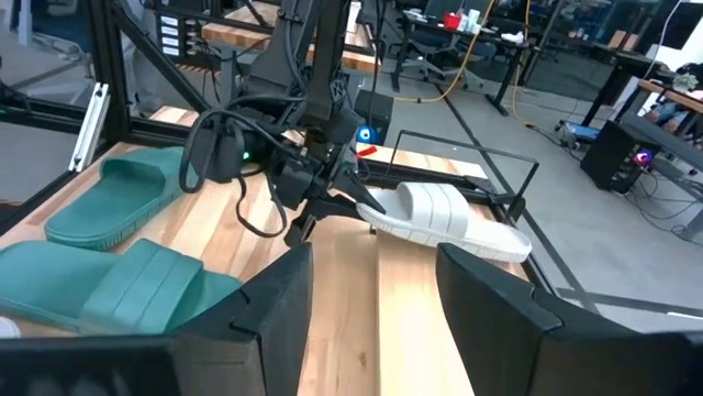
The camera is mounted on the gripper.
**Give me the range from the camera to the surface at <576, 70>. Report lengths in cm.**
About 442 cm.

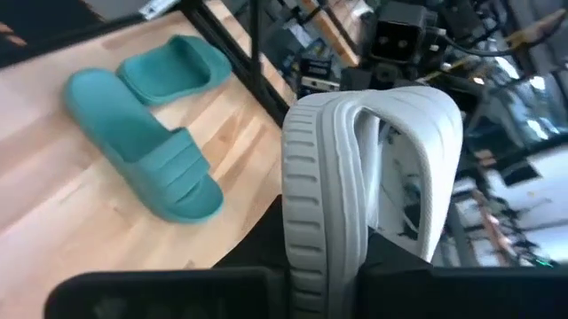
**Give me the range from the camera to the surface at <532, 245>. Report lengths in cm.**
About 353 cm.

